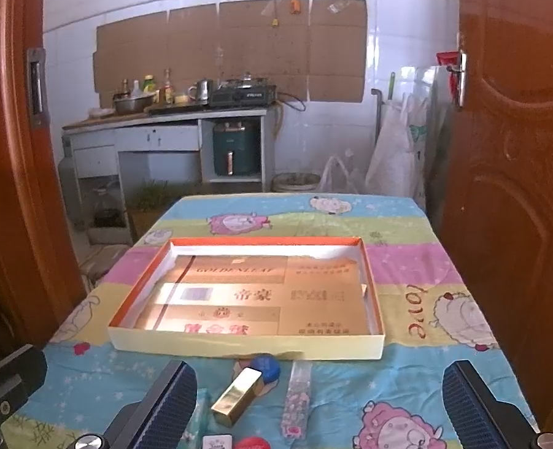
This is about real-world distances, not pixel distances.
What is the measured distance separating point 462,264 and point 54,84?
9.363 feet

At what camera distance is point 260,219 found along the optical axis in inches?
28.64

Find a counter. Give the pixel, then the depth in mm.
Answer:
(164, 120), 1826 mm

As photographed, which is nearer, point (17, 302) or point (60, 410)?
point (60, 410)

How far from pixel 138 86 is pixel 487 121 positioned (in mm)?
2120

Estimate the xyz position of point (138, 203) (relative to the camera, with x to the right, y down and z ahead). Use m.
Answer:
(-0.823, -0.137, 2.155)

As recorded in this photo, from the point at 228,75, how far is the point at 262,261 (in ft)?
6.404

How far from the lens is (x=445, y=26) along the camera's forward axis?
6.367 feet

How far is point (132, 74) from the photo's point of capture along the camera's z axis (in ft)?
7.468

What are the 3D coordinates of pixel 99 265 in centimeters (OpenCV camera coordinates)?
(-71.0, 14.8, 138.9)

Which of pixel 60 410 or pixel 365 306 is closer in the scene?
pixel 60 410

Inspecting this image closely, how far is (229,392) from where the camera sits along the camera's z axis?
31.4 centimetres

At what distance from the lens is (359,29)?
6.668 ft

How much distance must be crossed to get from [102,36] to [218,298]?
2.510 meters

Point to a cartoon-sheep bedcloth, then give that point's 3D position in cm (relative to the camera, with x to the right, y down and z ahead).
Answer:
[391,396], at (10.4, 15.8, 31.2)

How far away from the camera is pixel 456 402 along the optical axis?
0.308ft

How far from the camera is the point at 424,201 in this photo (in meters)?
1.657

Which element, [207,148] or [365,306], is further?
[207,148]

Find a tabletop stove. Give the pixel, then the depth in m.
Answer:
(244,94), 1.760 m

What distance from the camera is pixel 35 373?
0.414ft
